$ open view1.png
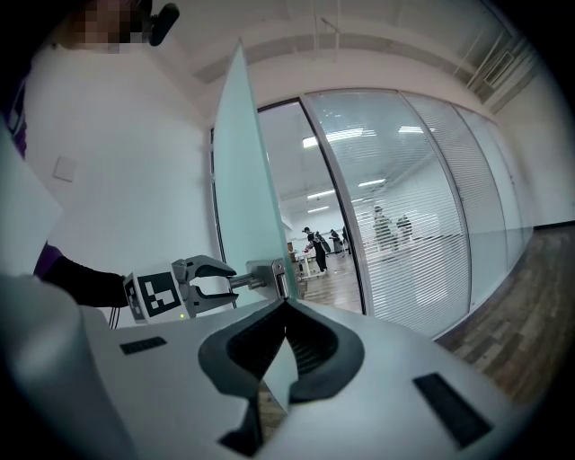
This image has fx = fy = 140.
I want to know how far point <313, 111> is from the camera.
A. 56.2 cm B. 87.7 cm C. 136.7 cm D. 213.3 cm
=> B.
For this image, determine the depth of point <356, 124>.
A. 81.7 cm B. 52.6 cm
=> A.
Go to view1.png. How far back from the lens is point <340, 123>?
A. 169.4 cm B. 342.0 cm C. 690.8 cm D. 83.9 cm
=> D.
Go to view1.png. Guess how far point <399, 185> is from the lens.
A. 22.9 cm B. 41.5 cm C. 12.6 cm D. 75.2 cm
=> D.
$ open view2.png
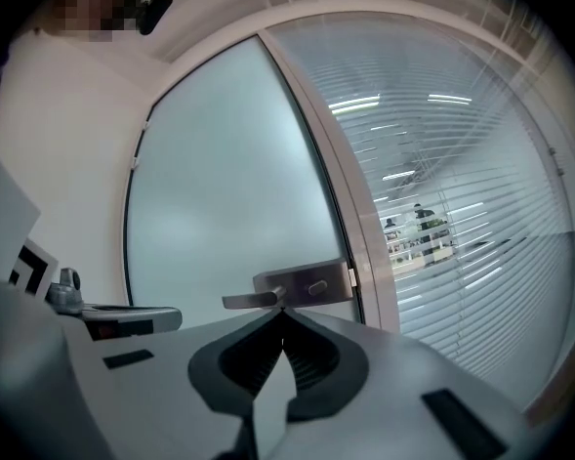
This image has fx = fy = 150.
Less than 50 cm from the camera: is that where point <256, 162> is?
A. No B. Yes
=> B.
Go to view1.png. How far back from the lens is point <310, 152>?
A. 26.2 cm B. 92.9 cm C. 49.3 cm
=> B.
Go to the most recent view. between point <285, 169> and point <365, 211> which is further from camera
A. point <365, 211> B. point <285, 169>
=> B.
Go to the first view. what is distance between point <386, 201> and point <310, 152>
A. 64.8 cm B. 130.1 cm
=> A.
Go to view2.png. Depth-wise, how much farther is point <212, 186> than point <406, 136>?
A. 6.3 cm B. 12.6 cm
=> B.
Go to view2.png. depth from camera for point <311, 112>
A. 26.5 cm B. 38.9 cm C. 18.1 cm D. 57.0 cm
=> A.
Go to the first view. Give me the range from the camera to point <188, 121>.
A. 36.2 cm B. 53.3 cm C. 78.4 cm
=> C.
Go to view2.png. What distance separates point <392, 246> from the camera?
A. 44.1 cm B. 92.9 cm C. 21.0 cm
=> C.
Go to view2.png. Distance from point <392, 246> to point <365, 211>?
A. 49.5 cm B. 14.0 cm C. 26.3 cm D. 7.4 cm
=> D.
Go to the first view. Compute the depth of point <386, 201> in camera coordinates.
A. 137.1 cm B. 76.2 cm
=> B.
